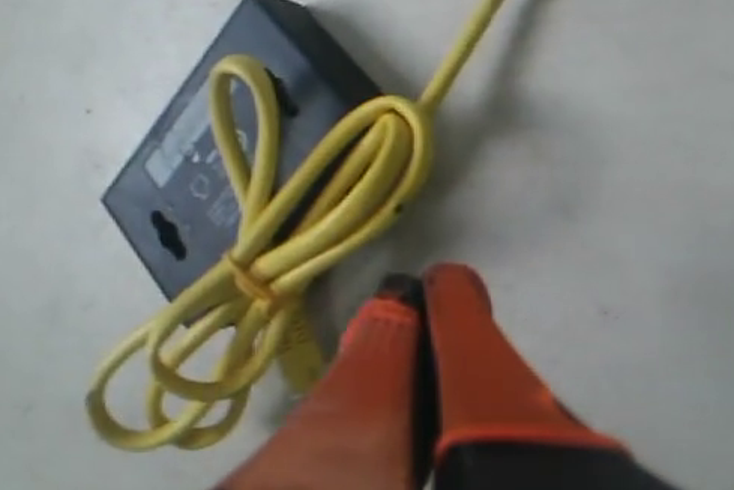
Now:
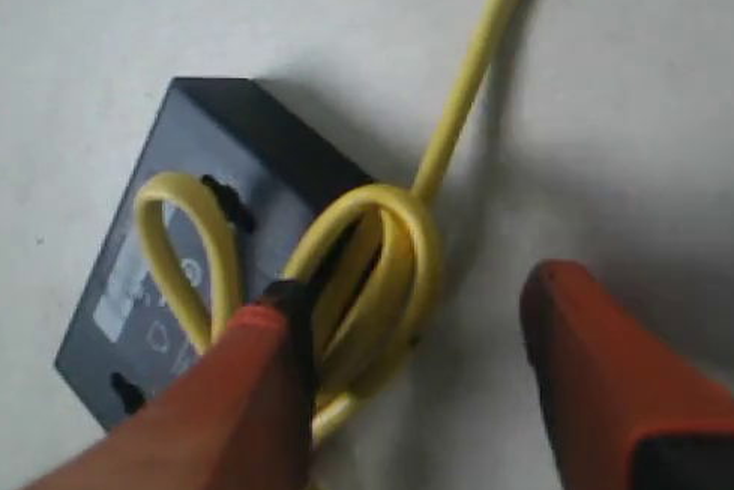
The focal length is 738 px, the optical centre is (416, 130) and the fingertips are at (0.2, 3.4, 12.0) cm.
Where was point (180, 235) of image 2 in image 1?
[240, 108]
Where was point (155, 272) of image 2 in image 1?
[218, 127]
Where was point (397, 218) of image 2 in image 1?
[404, 121]
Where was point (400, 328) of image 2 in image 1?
[390, 199]
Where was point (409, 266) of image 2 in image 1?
[406, 156]
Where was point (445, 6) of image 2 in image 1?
out of view
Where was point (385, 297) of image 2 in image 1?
[383, 176]
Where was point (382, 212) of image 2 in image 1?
[394, 116]
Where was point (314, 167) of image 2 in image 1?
[348, 76]
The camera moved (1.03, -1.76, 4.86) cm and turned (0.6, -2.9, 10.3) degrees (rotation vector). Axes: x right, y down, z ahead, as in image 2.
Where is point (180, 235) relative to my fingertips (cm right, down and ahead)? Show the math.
Match in image 1: (240, 108)
Lens distortion: small
Without the rotation = (240, 108) rotated by (-0.6, 2.9, -10.3) degrees = (278, 144)
Disparity in x = 278 - 180 = 98 px
Pixels from centre = 278 - 416 = -138 px
Depth = (focal length * move right - pixels from centre * move ahead) / disparity = (738 * 1.03 - (-138) * 4.86) / 98 = (760.14 - (-670.68)) / 98 = 1430.82 / 98 = 14.6 cm
Right of the camera = (x - centre x) * depth / focal length = (180 - 416) * 14.6 / 738 = -4.7 cm
Down from the camera = (y - centre y) * depth / focal length = (235 - 130) * 14.6 / 738 = 2.1 cm
Offset = (right, down, depth) - fingertips = (-4.7, 2.1, 14.6) - (0.2, 3.4, 12.0) = (-4.9, -1.3, 2.6) cm
Would the fingertips close on that exact spot? no
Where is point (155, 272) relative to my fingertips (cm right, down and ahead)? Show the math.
Match in image 1: (218, 127)
Lens distortion: small
Without the rotation = (218, 127) rotated by (-0.6, 2.9, -10.3) degrees = (261, 166)
Disparity in x = 261 - 155 = 106 px
Pixels from centre = 261 - 416 = -155 px
Depth = (focal length * move right - pixels from centre * move ahead) / disparity = (738 * 1.03 - (-155) * 4.86) / 106 = (760.14 - (-753.3)) / 106 = 1513.44 / 106 = 14.3 cm
Right of the camera = (x - centre x) * depth / focal length = (155 - 416) * 14.3 / 738 = -5.1 cm
Down from the camera = (y - centre y) * depth / focal length = (272 - 130) * 14.3 / 738 = 2.8 cm
Offset = (right, down, depth) - fingertips = (-5.1, 2.8, 14.3) - (0.2, 3.4, 12.0) = (-5.3, -0.6, 2.3) cm
Would the fingertips close on that exact spot? no
